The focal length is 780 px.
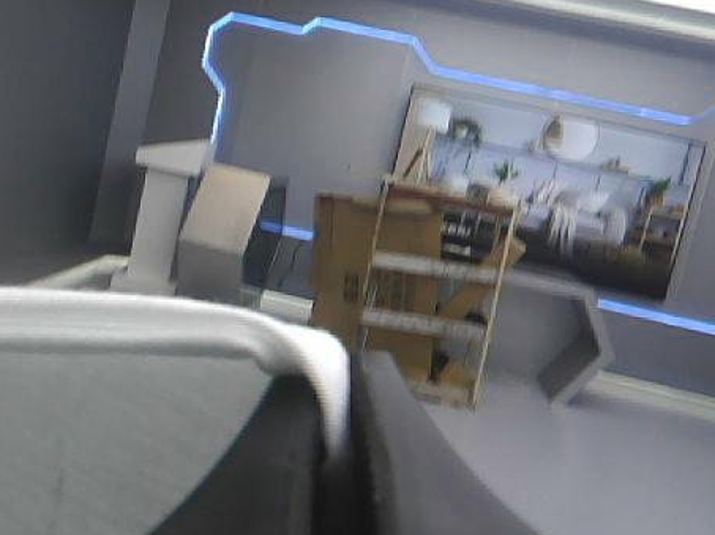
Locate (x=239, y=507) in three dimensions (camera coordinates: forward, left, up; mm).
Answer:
(79, 12, -23)

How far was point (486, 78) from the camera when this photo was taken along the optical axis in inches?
216.64

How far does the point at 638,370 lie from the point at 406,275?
166.8 cm

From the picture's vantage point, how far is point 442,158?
5.489 metres

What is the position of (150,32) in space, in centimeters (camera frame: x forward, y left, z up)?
(611.3, 166.8, 189.6)

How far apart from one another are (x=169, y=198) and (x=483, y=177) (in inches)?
87.44

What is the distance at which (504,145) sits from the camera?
541.2 cm

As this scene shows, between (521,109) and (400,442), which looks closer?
(400,442)

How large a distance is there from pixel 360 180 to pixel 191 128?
1463 millimetres

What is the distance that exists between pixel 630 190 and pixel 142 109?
371.9 cm

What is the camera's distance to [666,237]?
5179mm

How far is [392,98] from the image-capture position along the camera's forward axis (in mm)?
5732

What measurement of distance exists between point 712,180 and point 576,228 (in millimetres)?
890

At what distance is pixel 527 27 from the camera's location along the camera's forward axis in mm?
5486

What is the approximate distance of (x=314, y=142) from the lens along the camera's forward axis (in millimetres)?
5847

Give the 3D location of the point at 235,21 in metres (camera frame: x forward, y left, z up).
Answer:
(6.059, 0.969, 1.964)

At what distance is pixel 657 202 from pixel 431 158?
4.930ft

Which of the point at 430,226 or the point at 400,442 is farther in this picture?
the point at 430,226

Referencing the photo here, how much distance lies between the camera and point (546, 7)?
5.374 metres

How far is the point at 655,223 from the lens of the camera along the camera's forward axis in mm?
5199

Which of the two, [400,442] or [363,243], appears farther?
[363,243]
